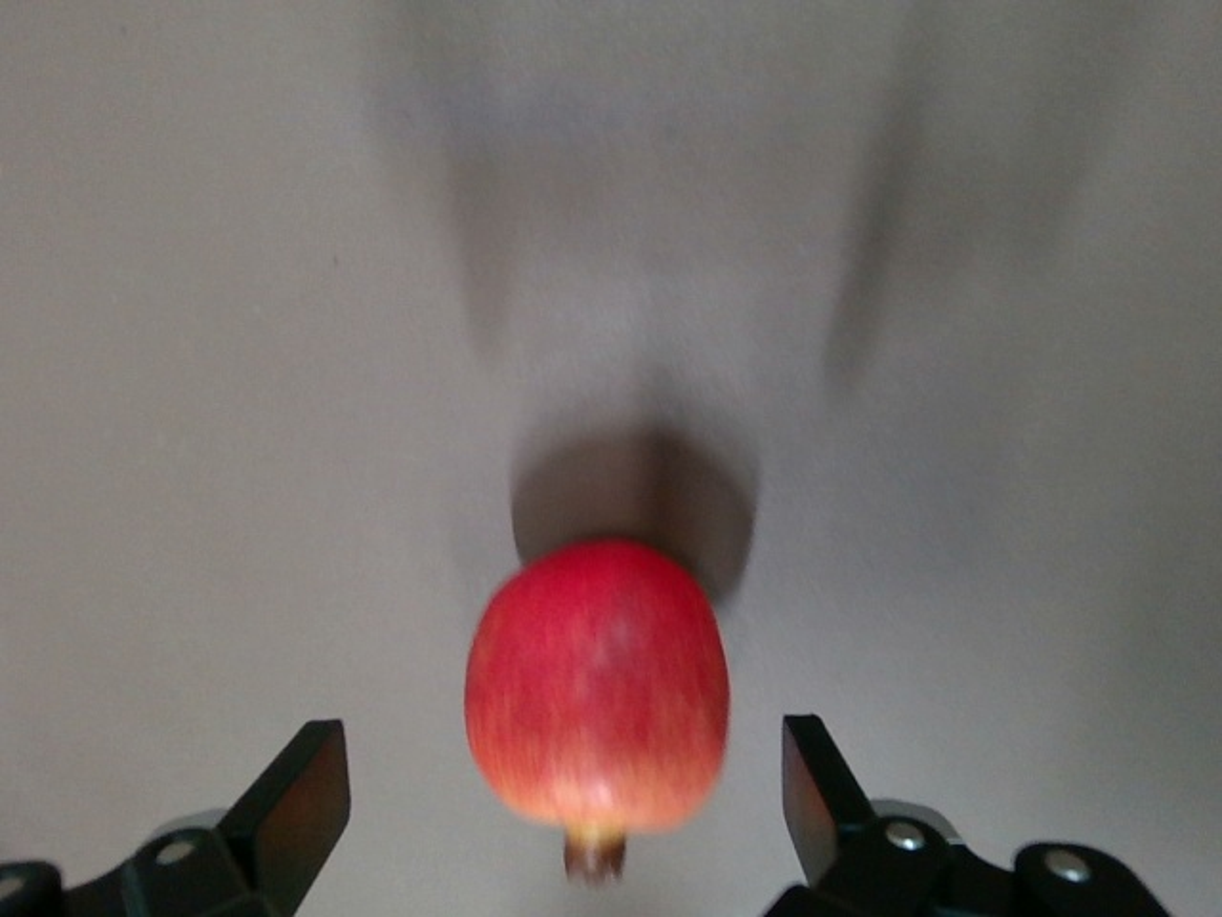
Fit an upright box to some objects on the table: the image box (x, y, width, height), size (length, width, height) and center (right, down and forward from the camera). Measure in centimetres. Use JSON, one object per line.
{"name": "red pomegranate", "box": [466, 539, 263, 344], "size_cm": [6.8, 5.8, 7.6], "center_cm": [0.1, 5.4, 19.9]}

